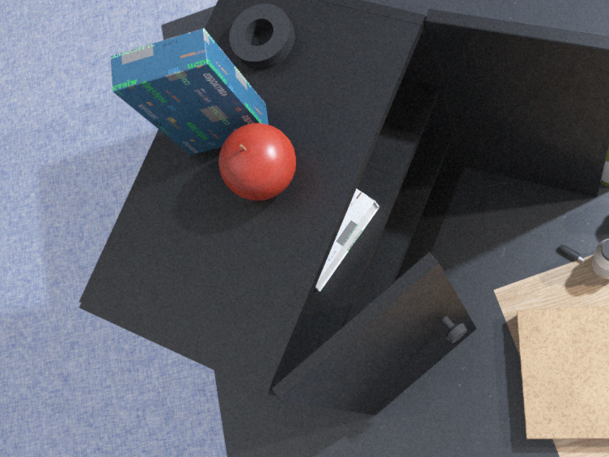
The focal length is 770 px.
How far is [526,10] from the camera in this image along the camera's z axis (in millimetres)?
1247

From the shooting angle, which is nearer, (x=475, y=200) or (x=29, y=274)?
(x=475, y=200)

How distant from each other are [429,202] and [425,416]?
32.4 cm

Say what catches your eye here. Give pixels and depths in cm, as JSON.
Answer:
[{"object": "box", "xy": [188, 90], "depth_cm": 69.1}, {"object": "plug", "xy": [571, 253], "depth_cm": 111.8}]

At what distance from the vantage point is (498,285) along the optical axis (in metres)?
1.147

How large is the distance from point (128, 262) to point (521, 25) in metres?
0.465

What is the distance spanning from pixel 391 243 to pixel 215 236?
1.083 feet

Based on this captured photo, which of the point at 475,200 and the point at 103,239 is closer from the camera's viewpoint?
the point at 475,200

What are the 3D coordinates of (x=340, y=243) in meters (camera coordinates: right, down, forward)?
(0.041, 0.018, 0.879)

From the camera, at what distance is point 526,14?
124.6cm

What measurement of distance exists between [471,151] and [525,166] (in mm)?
80

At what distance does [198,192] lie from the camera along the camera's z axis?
2.652 ft

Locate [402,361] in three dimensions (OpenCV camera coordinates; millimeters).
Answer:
(122, 166, 963)

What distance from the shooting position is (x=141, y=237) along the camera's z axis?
2.672 ft

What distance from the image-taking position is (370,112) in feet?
2.544

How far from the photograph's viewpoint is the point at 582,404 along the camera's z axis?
1.036 metres

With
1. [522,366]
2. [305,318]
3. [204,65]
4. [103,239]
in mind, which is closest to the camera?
[204,65]

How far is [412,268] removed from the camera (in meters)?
0.722
